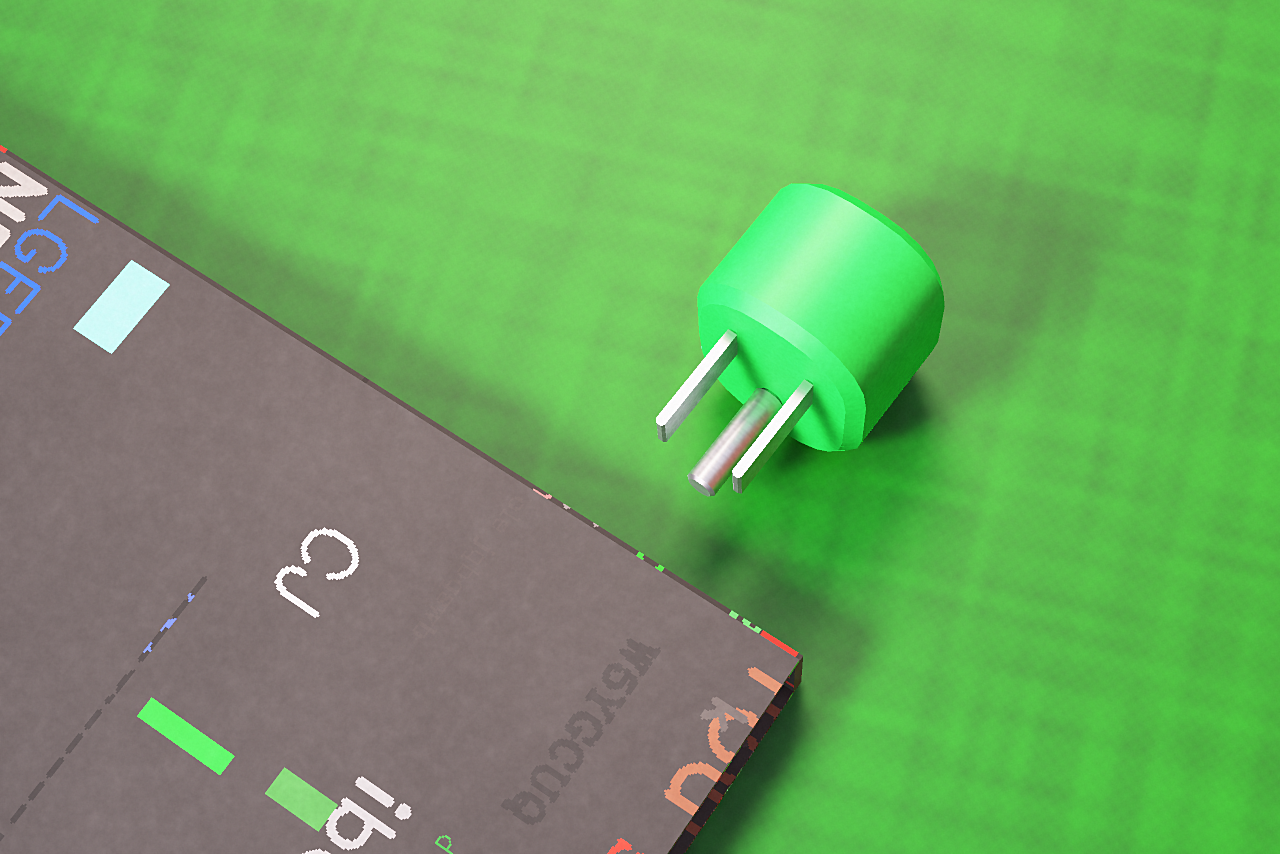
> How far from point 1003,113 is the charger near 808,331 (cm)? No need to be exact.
7 cm.
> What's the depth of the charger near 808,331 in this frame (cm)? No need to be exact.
28 cm.
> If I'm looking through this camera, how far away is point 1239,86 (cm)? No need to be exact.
33 cm.
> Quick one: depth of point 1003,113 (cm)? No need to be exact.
33 cm.
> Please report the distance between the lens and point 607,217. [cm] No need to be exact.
33 cm.
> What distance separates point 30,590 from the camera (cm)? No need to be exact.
29 cm.
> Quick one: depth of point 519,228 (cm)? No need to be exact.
33 cm.
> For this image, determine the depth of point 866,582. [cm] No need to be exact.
30 cm.
